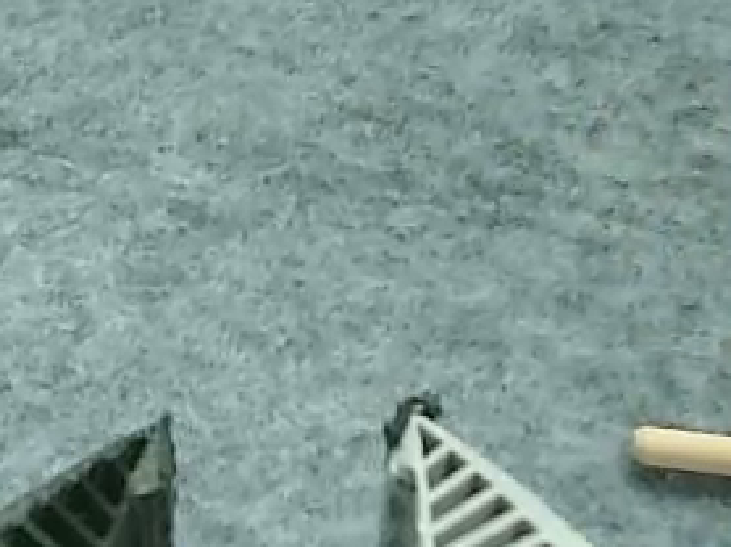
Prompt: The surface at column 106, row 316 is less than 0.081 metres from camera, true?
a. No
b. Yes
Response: a

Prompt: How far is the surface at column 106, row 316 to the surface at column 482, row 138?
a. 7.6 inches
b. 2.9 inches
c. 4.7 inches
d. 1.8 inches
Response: b

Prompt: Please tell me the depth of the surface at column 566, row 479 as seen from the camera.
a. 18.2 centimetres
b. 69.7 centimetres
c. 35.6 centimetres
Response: a

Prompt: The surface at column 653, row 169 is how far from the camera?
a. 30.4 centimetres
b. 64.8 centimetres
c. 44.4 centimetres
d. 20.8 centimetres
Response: d

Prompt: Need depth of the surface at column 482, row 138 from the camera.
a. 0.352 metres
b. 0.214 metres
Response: b

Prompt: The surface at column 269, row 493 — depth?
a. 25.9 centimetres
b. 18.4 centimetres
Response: b

